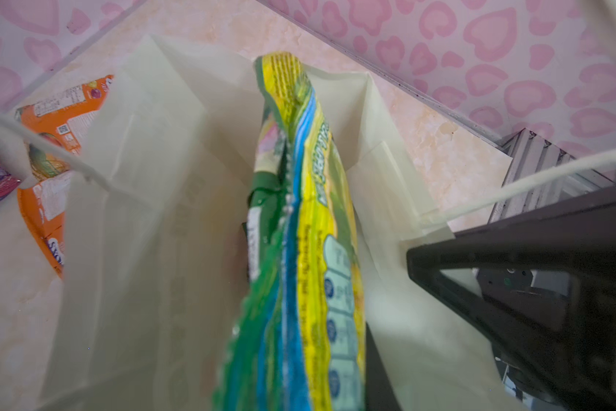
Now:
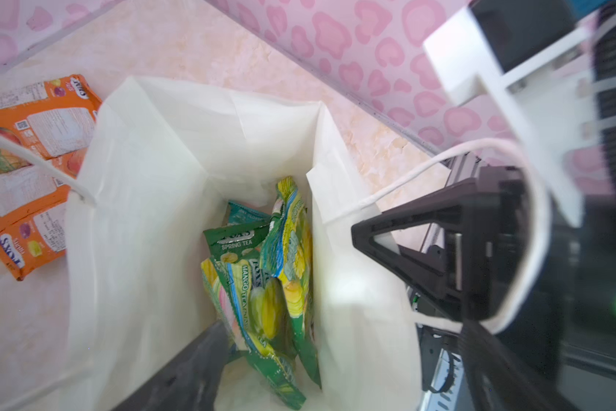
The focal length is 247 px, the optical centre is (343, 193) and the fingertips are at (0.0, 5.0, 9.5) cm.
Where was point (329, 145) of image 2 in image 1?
[377, 133]
